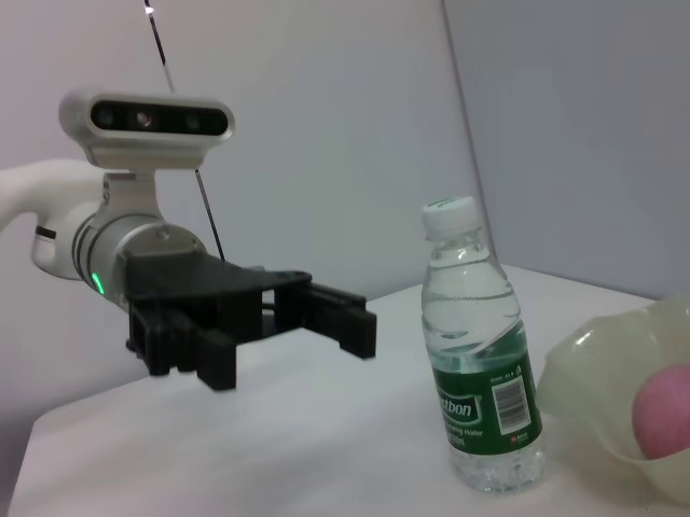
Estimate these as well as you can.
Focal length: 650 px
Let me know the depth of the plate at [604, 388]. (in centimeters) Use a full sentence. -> The plate at [604, 388] has a depth from the camera of 43.6 centimeters.
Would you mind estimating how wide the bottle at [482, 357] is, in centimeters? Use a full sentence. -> The breadth of the bottle at [482, 357] is about 5.7 centimeters.
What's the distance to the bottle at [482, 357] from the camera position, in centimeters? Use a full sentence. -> Along the camera's viewing axis, the bottle at [482, 357] is 37.3 centimeters out.
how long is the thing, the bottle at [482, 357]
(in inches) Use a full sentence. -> The longest visible dimension of the bottle at [482, 357] is 7.0 inches.
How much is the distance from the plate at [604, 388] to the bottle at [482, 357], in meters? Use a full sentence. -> The plate at [604, 388] and the bottle at [482, 357] sit about 0.116 meters from each other.
